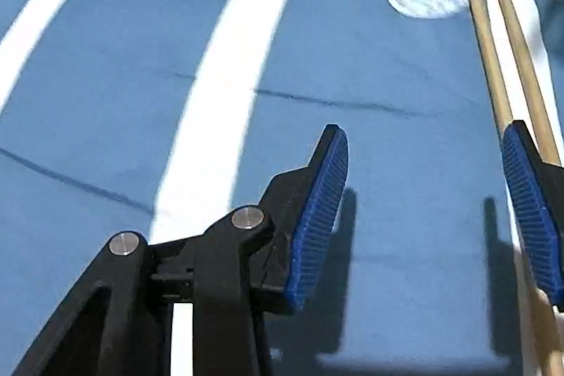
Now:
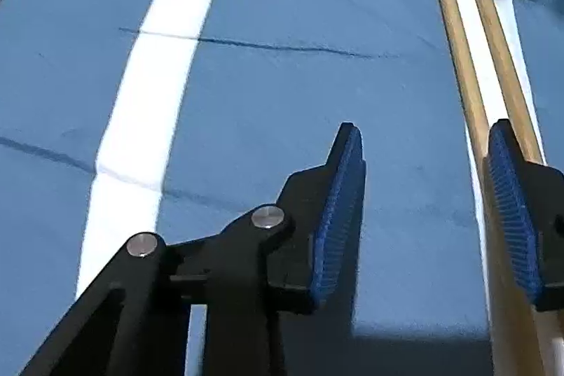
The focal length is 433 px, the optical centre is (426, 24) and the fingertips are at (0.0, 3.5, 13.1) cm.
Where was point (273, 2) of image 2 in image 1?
[327, 57]
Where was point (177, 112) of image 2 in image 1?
[237, 163]
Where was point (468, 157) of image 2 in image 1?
[508, 210]
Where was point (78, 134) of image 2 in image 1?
[135, 175]
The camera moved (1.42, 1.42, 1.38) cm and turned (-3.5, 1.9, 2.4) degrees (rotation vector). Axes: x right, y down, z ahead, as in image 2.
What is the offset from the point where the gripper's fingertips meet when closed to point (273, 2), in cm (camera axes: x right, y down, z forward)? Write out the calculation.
Match in image 1: (327, 57)
Lens distortion: too large to triangulate
Estimated depth ~ 17.4 cm
Right of the camera ~ -6.4 cm
Down from the camera ~ -0.9 cm
Offset = (right, down, depth) - fingertips = (-6.4, -0.9, 17.4) - (0.0, 3.5, 13.1) = (-6.4, -4.4, 4.3) cm
Is that point where the fingertips would close? no
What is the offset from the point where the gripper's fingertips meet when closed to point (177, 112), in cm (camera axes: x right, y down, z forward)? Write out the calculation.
Match in image 1: (237, 163)
Lens distortion: too large to triangulate
Estimated depth ~ 13.4 cm
Right of the camera ~ -8.9 cm
Down from the camera ~ 3.1 cm
Offset = (right, down, depth) - fingertips = (-8.9, 3.1, 13.4) - (0.0, 3.5, 13.1) = (-8.9, -0.4, 0.3) cm
Is that point where the fingertips would close? no
